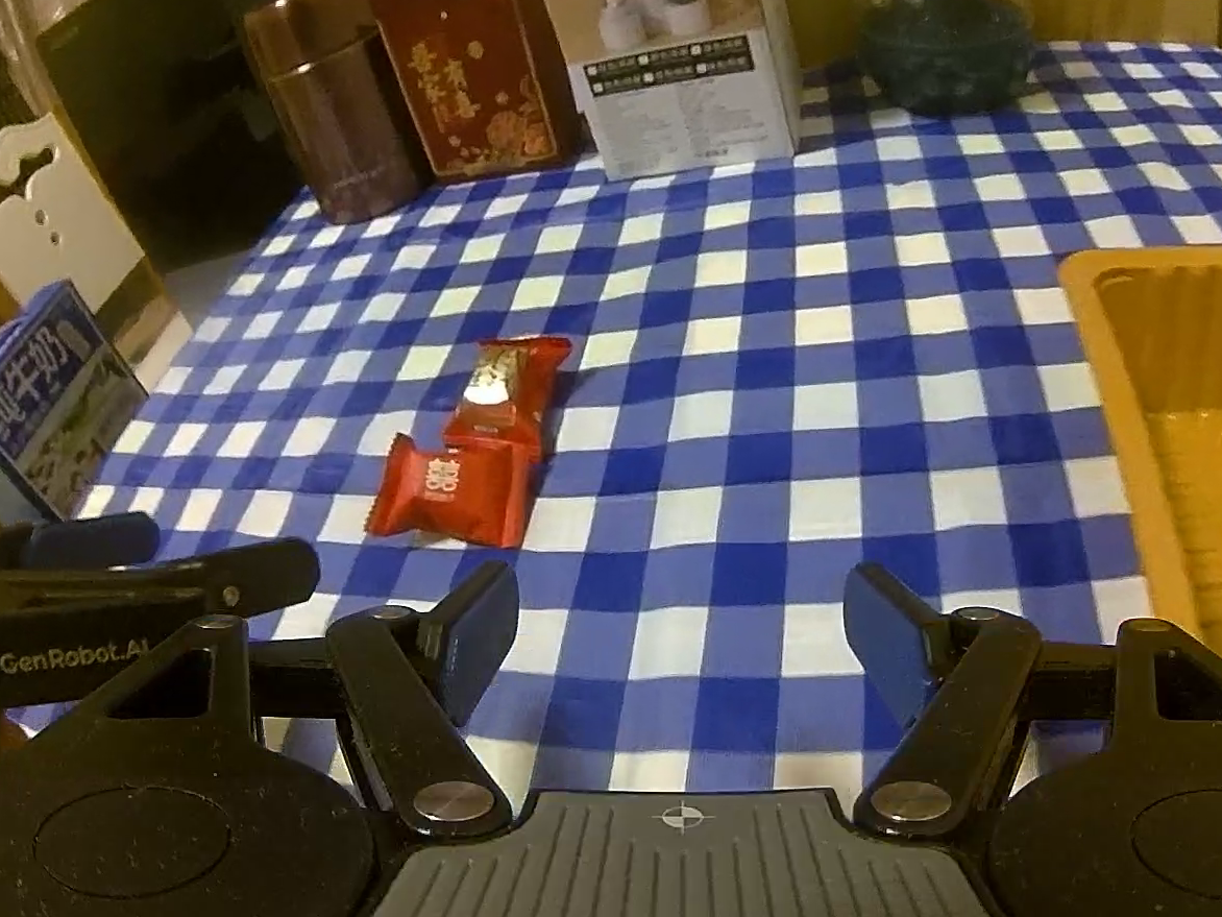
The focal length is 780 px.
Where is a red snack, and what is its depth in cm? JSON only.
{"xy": [506, 394], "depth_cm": 34.9}
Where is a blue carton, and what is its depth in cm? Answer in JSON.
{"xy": [48, 394], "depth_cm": 68.9}
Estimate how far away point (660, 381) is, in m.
0.37
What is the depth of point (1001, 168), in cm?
43.6
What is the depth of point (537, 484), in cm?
33.8
